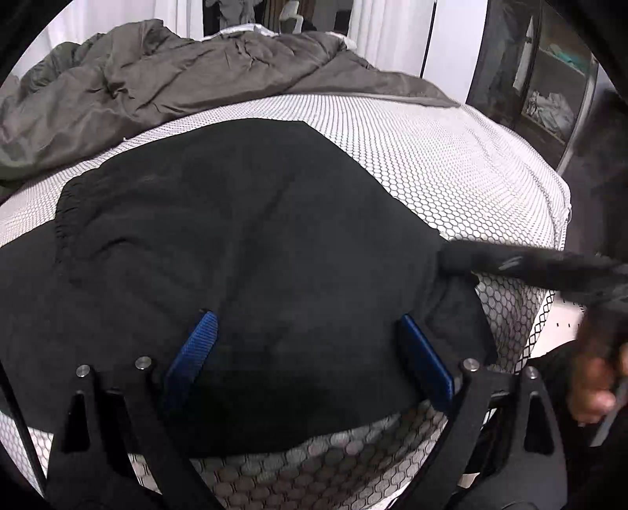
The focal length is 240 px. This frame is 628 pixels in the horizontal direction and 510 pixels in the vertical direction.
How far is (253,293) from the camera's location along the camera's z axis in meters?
0.140

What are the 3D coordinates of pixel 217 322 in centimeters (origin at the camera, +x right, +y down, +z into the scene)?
(-4.9, 3.9, 12.2)

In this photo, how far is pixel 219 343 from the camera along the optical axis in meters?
0.118

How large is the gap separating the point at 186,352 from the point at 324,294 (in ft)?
0.278

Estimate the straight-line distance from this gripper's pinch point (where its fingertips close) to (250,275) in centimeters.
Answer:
4.3

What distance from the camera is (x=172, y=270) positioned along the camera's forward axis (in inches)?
5.61

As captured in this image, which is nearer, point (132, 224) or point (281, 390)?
point (281, 390)

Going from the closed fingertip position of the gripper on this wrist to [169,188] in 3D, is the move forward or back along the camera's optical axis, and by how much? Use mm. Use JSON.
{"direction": "forward", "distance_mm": 50}

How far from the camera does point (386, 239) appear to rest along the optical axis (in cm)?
17.3

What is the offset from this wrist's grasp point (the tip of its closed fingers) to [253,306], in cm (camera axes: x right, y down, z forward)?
(-3.1, -0.3, 0.4)

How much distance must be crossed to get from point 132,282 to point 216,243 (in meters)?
0.067

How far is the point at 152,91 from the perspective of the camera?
33.5 cm

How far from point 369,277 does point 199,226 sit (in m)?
0.125

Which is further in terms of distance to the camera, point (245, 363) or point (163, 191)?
point (163, 191)

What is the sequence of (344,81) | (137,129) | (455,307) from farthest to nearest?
(344,81) → (137,129) → (455,307)

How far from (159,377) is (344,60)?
747mm

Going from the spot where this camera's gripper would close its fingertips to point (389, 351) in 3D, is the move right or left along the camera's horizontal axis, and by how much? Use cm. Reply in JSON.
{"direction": "right", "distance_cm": 4.6}

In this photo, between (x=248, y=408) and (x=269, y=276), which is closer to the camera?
(x=248, y=408)

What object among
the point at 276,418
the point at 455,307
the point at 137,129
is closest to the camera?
the point at 276,418

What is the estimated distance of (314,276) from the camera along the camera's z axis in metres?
0.149

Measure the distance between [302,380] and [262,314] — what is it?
4.3 centimetres

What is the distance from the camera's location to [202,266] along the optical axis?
0.148 m

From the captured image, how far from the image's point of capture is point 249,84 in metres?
0.439

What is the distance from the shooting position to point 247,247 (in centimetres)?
15.9

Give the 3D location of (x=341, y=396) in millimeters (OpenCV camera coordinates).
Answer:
(17, 74, 107)

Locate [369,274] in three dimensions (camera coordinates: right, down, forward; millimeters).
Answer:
(41, 15, 153)

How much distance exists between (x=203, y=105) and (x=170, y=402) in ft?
1.665
